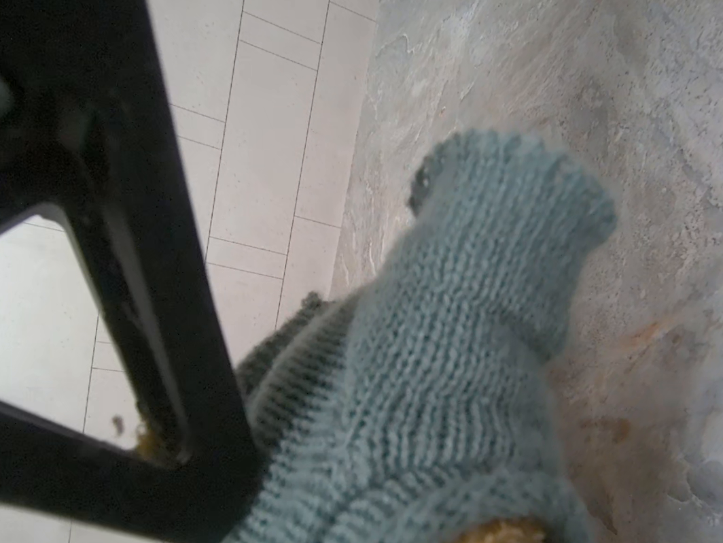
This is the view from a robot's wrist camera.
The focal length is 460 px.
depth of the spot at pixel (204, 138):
72.9 cm.
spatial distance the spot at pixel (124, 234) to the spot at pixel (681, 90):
25.3 cm.
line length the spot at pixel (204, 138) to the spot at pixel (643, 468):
70.1 cm.
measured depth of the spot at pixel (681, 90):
22.3 cm.
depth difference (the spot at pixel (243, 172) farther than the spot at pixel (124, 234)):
68.1 cm.
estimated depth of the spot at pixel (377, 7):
80.9 cm.
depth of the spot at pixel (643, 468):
18.8 cm.
